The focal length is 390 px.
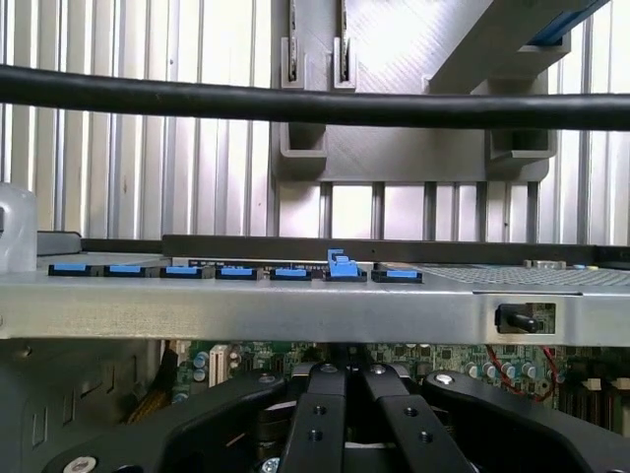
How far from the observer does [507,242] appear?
10.95 inches

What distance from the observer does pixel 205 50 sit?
0.292 m

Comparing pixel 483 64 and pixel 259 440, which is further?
pixel 483 64

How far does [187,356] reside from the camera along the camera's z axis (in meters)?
0.269

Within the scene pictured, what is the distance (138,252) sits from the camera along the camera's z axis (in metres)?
0.285

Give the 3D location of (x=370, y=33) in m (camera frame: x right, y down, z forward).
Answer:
(0.042, -0.155, 0.288)

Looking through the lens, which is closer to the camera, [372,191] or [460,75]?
[460,75]

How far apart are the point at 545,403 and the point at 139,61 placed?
390 millimetres

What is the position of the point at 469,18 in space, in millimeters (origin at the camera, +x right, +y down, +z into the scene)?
(117, -168, 290)

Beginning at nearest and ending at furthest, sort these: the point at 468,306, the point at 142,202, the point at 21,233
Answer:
the point at 468,306
the point at 21,233
the point at 142,202

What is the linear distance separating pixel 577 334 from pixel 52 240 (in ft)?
0.920

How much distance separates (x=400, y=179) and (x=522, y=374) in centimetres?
16.5

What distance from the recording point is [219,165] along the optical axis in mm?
292

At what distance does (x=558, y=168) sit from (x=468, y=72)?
0.114 meters

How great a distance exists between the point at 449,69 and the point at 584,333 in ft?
0.638

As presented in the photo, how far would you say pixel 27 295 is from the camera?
118 millimetres

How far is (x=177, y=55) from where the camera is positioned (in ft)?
0.957

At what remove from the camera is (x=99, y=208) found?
290 millimetres

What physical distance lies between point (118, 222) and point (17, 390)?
173 millimetres

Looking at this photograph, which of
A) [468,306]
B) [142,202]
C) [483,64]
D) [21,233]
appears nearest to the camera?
[468,306]

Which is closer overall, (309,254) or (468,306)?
(468,306)

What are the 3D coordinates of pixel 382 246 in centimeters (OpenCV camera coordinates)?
(4.8, 0.4, 27.5)

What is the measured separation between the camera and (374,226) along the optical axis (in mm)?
293
